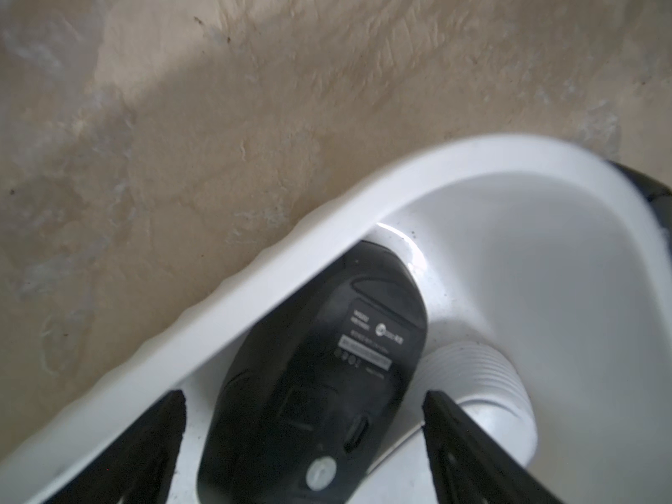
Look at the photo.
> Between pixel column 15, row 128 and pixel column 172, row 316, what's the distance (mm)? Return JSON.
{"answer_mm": 65}
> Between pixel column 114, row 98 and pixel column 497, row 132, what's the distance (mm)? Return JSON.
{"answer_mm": 135}
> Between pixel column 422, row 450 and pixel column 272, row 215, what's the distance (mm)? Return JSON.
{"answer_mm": 99}
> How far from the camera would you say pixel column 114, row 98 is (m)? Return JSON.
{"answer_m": 0.074}
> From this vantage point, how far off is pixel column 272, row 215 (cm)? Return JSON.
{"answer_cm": 9.5}
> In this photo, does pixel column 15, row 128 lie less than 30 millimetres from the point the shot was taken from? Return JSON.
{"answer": false}
